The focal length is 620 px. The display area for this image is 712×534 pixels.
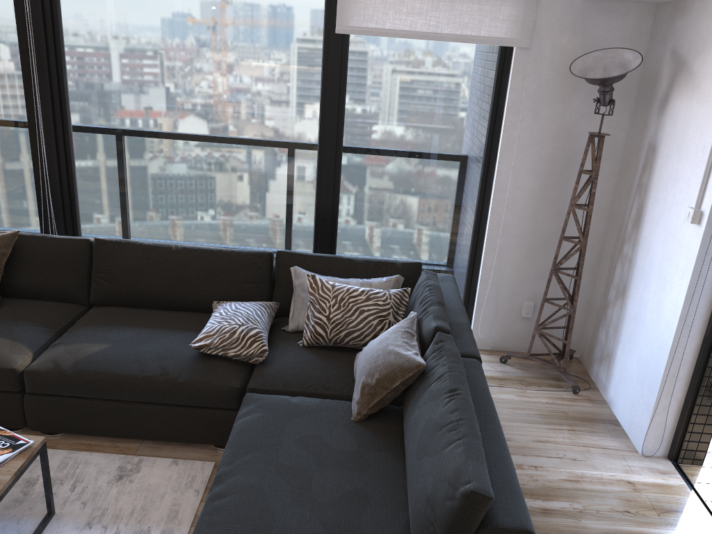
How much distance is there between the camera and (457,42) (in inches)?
132

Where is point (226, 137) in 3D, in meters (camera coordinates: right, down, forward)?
(-0.75, -0.80, 3.56)

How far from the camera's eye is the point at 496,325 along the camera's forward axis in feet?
12.6

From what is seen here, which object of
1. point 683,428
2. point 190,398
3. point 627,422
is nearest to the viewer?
point 190,398

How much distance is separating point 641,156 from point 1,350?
3.25 m

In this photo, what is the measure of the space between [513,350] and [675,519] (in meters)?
1.48

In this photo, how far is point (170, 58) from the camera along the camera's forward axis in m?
3.42

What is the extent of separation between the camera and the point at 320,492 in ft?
6.62

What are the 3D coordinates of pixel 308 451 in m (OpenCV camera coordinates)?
(-0.17, 0.63, 2.21)

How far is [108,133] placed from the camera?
3.58 m

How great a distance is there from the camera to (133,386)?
2.65 meters

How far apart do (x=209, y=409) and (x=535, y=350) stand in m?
2.15

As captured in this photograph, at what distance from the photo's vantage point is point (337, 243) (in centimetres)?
377

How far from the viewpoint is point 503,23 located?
3.21 m

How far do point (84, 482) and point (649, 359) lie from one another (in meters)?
2.59

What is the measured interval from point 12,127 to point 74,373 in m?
1.76

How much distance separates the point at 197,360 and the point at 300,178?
135 cm

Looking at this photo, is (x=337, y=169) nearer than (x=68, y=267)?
No

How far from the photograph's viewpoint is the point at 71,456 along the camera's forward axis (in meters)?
2.66

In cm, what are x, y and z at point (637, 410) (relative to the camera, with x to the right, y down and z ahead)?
(139, 66, 303)

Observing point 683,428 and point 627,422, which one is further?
point 627,422

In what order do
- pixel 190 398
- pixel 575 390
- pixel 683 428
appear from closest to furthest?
pixel 190 398, pixel 683 428, pixel 575 390

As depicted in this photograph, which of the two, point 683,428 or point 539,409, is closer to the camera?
point 683,428
